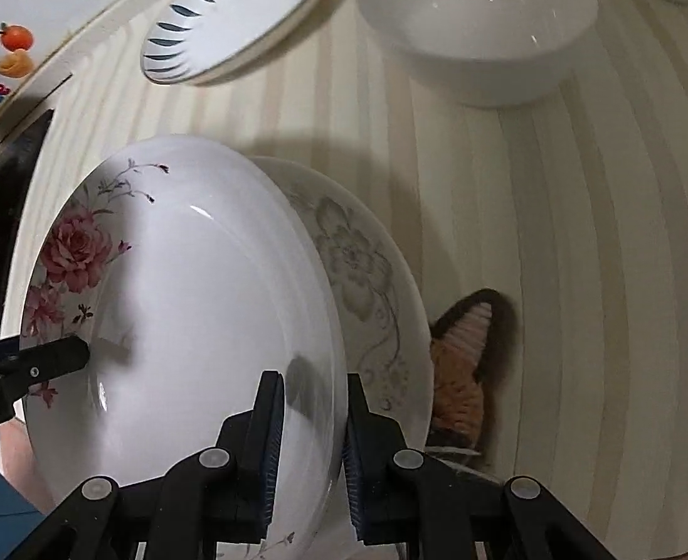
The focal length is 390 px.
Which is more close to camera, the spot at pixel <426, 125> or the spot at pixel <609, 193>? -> The spot at pixel <609, 193>
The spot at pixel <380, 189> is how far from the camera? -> 7.4 inches
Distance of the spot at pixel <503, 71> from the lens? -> 6.3 inches
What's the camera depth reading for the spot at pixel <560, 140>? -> 6.3 inches
